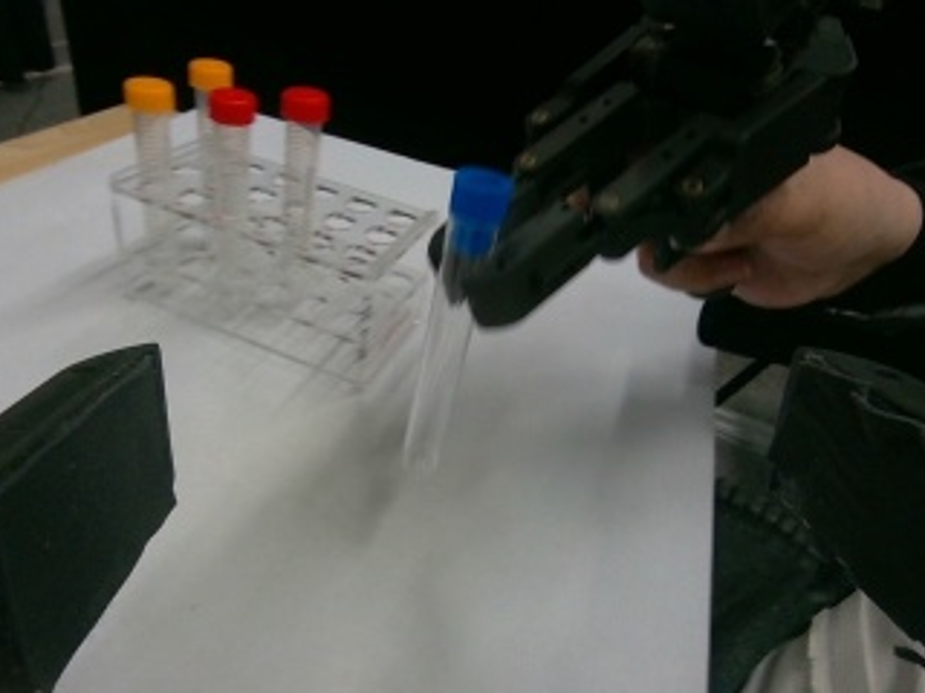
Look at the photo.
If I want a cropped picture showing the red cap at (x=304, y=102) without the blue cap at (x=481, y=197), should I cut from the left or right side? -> right
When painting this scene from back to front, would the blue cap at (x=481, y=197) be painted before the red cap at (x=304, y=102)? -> no
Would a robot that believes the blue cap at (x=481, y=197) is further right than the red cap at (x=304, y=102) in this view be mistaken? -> no
